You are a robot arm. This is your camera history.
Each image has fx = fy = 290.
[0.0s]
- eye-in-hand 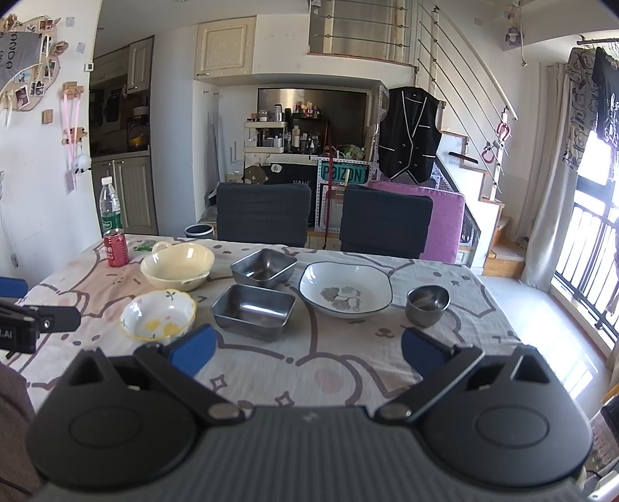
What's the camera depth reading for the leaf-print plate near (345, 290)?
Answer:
642 mm
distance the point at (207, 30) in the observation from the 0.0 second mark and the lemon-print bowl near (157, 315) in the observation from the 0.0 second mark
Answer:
2274 mm
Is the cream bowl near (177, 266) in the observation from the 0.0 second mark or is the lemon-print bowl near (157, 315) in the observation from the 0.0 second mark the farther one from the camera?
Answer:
The cream bowl
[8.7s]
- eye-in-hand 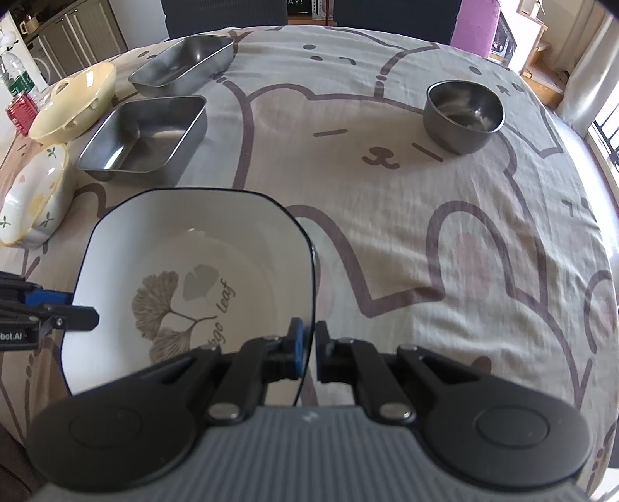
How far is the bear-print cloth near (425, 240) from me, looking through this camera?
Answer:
225 mm
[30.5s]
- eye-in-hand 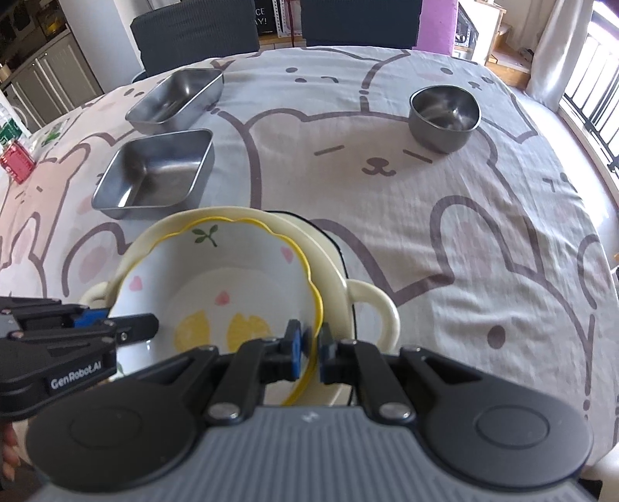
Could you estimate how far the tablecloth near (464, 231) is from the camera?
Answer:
254 mm
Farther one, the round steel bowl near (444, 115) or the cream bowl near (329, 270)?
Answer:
The round steel bowl
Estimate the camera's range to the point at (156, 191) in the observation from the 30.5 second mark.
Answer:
300 mm
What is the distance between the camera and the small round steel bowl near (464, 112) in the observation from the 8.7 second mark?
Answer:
278 mm
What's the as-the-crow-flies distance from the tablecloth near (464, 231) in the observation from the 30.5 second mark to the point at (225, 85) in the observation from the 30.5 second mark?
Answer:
407 mm
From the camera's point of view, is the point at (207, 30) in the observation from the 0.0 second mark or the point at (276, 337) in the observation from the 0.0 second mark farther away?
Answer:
The point at (207, 30) in the observation from the 0.0 second mark
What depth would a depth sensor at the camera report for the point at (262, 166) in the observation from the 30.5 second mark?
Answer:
303 mm
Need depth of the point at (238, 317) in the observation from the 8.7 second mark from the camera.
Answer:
199 mm
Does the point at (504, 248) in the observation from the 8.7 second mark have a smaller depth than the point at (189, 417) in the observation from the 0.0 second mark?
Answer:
No
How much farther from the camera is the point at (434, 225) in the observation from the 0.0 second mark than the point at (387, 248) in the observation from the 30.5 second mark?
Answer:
1700 mm
